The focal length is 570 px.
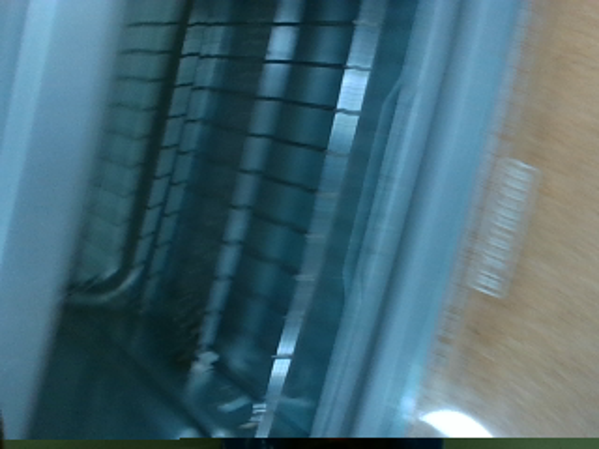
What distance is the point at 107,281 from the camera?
0.412 metres

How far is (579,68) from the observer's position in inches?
12.15

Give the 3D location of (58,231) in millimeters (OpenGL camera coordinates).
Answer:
(-81, -2, -186)

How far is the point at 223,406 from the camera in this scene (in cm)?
29.8

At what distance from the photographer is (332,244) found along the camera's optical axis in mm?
286

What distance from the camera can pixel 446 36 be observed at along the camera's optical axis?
0.265 metres

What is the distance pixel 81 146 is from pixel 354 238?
141 millimetres

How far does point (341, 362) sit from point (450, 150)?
0.115m

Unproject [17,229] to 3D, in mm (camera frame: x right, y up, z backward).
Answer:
(-91, -2, -181)

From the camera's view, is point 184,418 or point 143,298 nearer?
point 184,418

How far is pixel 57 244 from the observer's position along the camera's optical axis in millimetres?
187

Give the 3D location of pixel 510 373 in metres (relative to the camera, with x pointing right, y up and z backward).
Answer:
(0.108, -0.081, -0.310)

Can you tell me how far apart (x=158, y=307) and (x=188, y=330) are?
0.122 ft

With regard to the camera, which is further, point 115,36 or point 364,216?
point 364,216

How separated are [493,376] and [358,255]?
10.8cm

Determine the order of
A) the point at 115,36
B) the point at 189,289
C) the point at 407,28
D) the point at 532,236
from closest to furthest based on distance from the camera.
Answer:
the point at 115,36, the point at 407,28, the point at 532,236, the point at 189,289

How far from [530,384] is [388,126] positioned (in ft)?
0.509

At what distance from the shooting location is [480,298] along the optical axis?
327mm

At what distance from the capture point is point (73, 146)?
0.182 metres

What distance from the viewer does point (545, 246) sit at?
0.308 meters

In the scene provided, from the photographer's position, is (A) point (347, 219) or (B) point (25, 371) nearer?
(B) point (25, 371)

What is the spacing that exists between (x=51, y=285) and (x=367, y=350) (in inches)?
5.93

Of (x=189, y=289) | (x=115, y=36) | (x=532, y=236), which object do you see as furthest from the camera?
(x=189, y=289)
